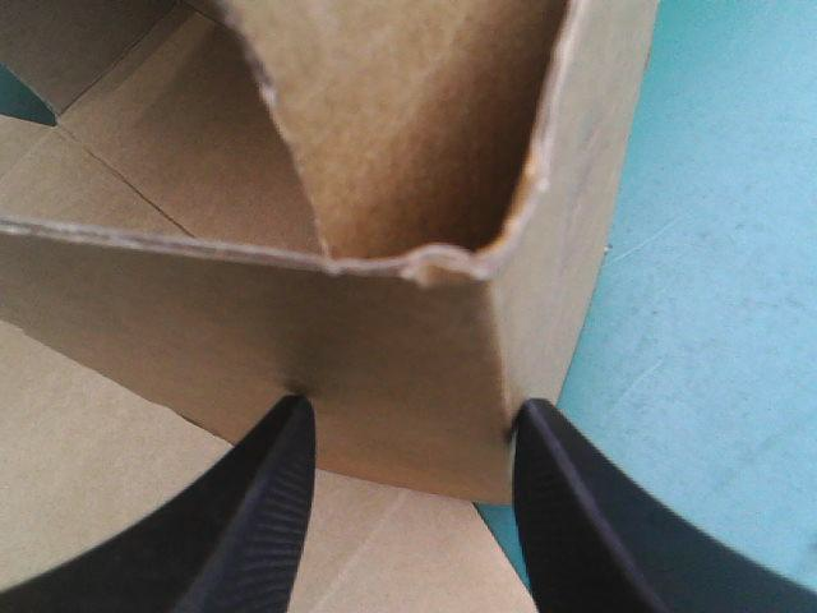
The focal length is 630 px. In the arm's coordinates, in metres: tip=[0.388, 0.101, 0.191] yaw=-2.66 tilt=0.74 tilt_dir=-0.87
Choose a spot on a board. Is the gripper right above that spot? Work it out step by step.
Board: pixel (383, 319)
Spot straight below the gripper: (425, 450)
Gap right in the image: about 0.004 m
Gap up in the image: about 0.010 m
Image right, in the arm's axes = (cos(yaw), sin(yaw)) = (cos(-2.66), sin(-2.66)) = (-0.886, -0.463)
Image up, in the arm's axes = (-sin(yaw), cos(yaw)) = (0.463, -0.886)
Move = gap right * image right + gap up * image up = 0.004 * (-0.886, -0.463) + 0.010 * (0.463, -0.886) = (0.001, -0.011) m
New position = tip + move = (0.388, 0.101) + (0.001, -0.011) = (0.389, 0.090) m
Distance to move = sqrt(0.001^2 + (-0.011)^2) = 0.011 m
Lined up (within 0.02 m)? 0.011 < 0.02, so yes
